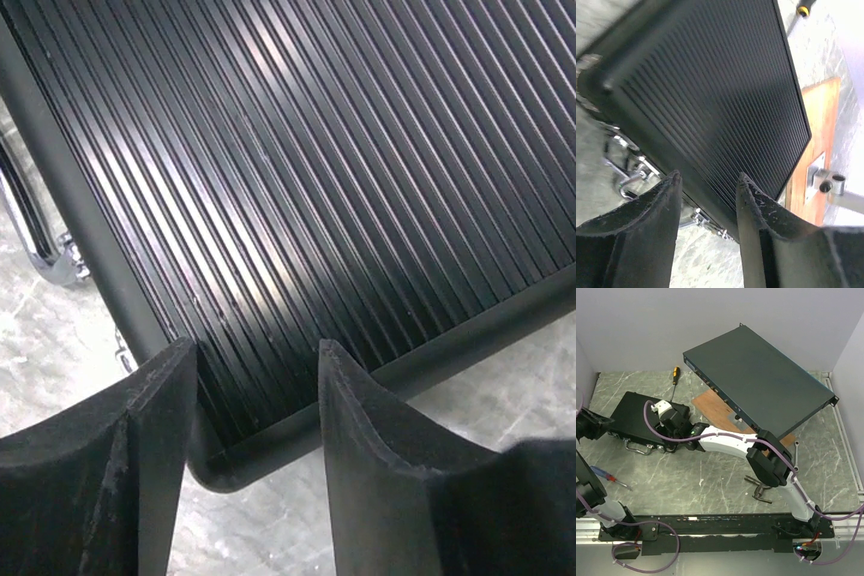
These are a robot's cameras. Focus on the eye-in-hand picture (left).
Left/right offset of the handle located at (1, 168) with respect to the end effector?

Left 11.1 centimetres

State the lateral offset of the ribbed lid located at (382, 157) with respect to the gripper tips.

Right 3.8 centimetres

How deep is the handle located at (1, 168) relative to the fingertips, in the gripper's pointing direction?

Approx. 9.7 centimetres

